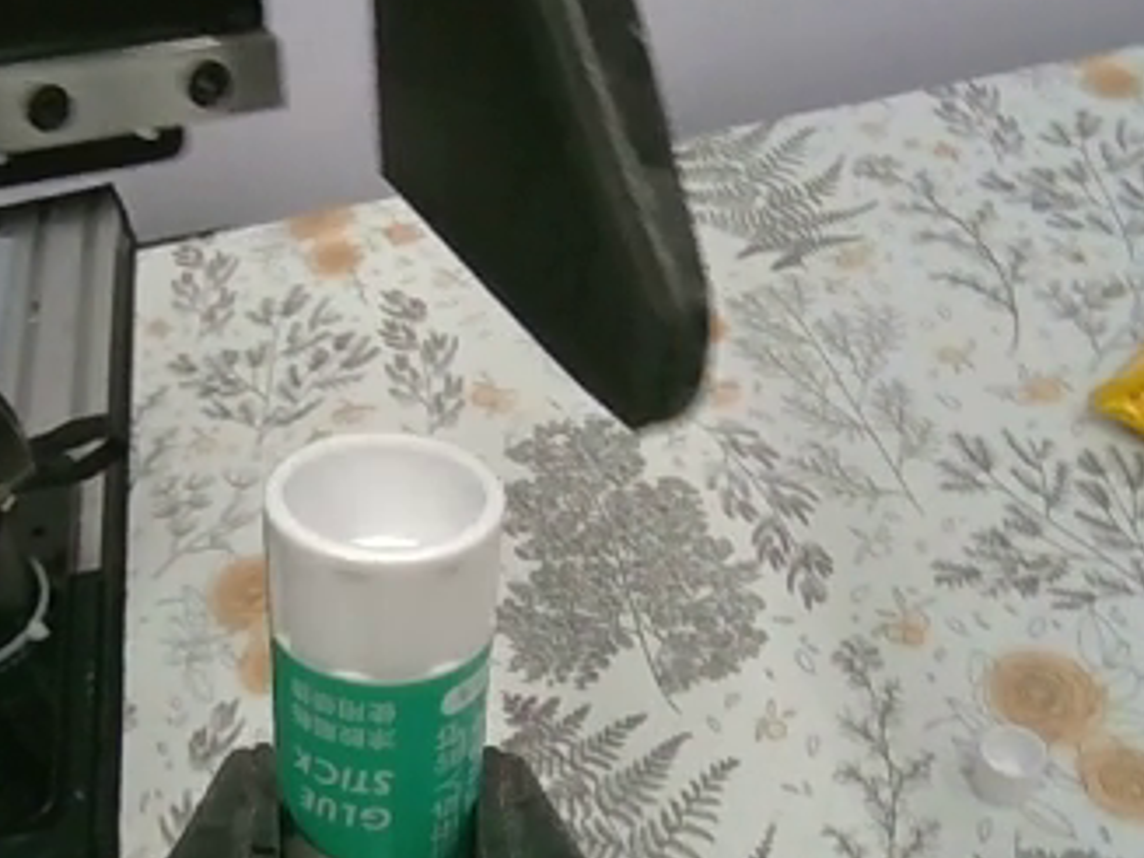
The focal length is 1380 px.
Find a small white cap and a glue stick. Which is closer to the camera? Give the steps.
Small white cap: pixel (1012, 754), depth ≈ 45.2 cm
Glue stick: pixel (383, 527), depth ≈ 10.9 cm
Depths: 10.9 < 45.2
Answer: glue stick
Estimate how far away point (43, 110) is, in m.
0.163
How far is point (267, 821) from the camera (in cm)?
12.2
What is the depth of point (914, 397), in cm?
58.2
